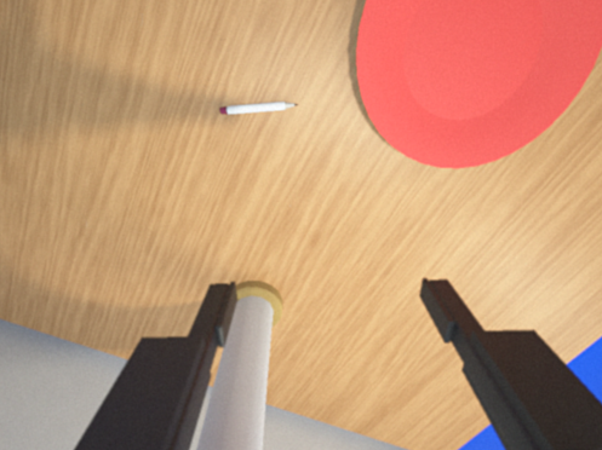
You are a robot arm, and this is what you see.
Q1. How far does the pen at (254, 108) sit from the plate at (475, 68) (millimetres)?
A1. About 257 millimetres.

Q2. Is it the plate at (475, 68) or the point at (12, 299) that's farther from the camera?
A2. The point at (12, 299).

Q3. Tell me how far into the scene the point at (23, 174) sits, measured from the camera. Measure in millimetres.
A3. About 408 millimetres.

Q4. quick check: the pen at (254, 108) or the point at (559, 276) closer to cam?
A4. The pen at (254, 108).

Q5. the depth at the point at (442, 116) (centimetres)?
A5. About 37.8 centimetres.

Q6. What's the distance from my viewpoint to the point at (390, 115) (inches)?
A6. About 14.4 inches.

